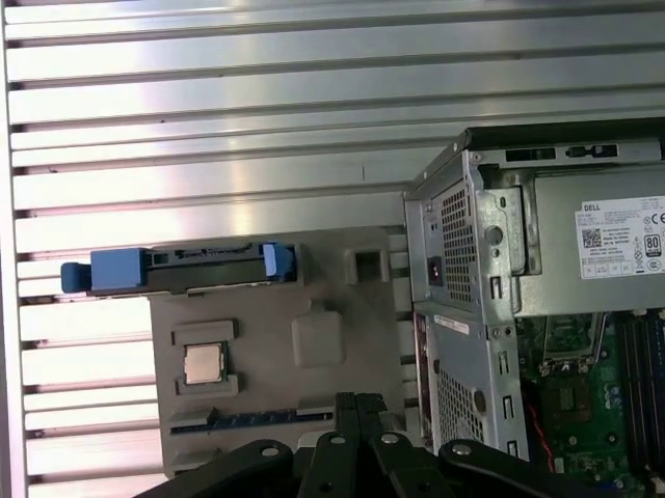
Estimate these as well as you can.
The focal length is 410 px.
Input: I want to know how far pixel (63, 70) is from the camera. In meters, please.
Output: It's 0.382 meters away.
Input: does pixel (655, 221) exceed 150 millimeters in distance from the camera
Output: Yep
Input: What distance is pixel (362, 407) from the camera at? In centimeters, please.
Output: Its depth is about 14.6 centimeters.
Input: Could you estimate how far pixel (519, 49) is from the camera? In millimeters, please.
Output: 392 millimeters from the camera.
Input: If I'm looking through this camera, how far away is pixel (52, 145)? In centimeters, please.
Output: Estimated at 37.9 centimeters.
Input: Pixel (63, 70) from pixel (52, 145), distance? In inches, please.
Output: About 2.8 inches.
